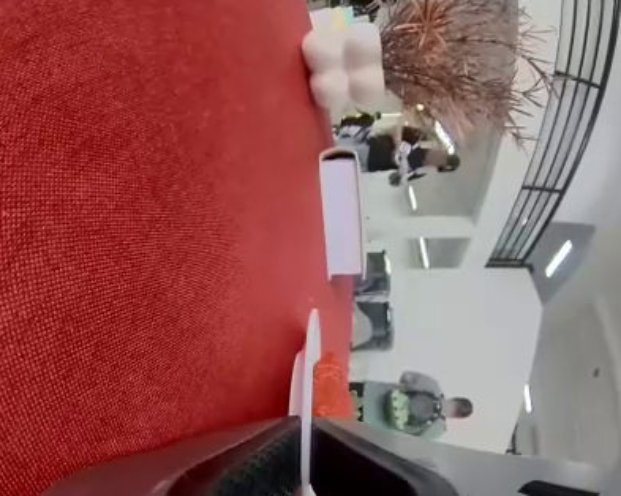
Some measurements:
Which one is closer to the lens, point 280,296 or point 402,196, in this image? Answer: Point 280,296 is in front.
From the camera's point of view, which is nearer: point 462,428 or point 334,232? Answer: Point 334,232 is nearer.
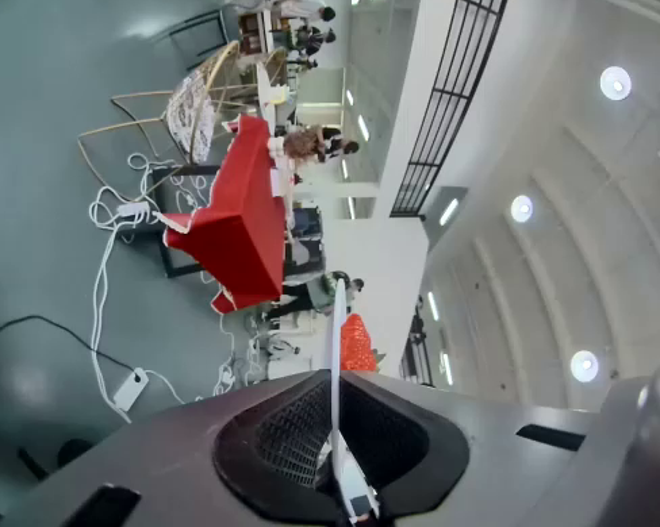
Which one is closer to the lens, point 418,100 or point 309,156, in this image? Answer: Point 309,156 is in front.
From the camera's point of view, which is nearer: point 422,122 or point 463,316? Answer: Point 422,122 is nearer.
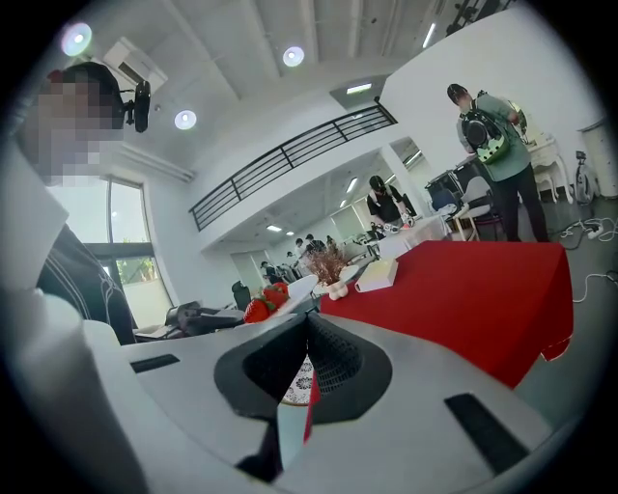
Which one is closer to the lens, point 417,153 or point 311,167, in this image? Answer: Point 311,167 is in front.
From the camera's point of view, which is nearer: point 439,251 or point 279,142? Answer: Point 439,251 is nearer.
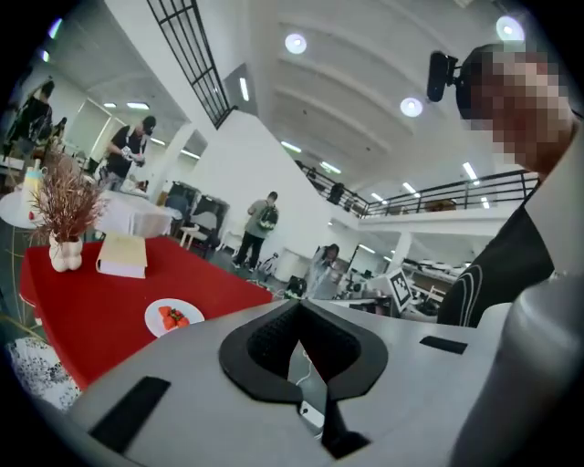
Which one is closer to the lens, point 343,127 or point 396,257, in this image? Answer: Point 396,257 is in front.
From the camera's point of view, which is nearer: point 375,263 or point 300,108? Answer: Point 300,108 is nearer.
